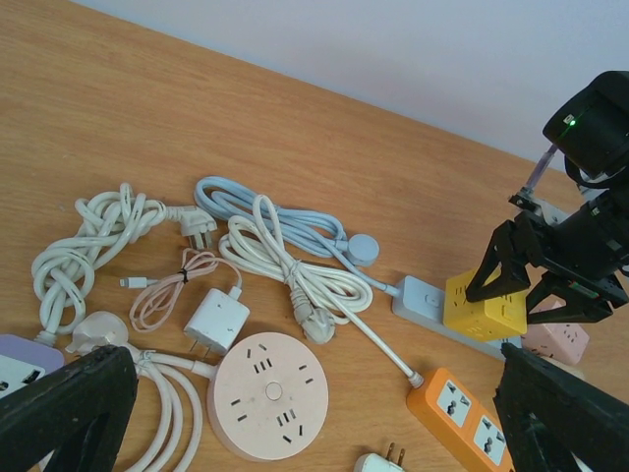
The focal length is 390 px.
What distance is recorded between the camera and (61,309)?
0.297 m

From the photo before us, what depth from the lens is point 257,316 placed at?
1.239ft

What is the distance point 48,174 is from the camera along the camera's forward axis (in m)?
0.362

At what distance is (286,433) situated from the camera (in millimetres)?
307

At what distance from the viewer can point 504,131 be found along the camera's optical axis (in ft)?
2.395

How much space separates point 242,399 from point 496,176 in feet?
2.006

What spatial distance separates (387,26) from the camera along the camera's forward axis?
21.37 inches

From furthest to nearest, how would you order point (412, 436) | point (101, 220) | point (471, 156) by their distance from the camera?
point (471, 156), point (412, 436), point (101, 220)

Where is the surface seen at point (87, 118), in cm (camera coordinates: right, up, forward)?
(-24.1, 12.4, 41.2)

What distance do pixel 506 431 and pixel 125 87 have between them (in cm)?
50.3

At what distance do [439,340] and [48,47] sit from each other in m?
0.568

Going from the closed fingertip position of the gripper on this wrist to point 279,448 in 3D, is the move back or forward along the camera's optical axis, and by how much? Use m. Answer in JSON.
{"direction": "forward", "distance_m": 0.203}

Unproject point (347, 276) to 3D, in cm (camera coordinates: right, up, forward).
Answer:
(3.9, -4.8, 42.1)

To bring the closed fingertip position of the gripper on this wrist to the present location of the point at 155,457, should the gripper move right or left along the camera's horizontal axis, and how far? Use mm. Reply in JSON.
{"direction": "left", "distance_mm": 117}

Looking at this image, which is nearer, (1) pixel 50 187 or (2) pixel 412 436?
(1) pixel 50 187

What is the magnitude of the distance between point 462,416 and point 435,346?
8.5 centimetres

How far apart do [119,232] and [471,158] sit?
60.3cm

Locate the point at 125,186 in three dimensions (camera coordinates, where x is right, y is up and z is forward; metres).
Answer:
(-0.166, 0.042, 0.341)

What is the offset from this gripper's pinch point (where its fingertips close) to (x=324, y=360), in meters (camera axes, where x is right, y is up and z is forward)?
(0.013, -0.093, 0.288)

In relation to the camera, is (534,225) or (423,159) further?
(423,159)

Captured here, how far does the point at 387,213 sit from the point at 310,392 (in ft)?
0.915

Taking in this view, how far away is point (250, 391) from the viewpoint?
0.311 meters

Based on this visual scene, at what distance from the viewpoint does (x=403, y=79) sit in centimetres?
62.0

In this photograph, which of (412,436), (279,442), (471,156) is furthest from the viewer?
(471,156)

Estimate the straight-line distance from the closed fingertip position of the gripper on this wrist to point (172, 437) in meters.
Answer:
0.255

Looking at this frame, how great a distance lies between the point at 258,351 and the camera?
1.087 ft

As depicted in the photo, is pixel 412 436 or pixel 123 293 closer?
pixel 123 293
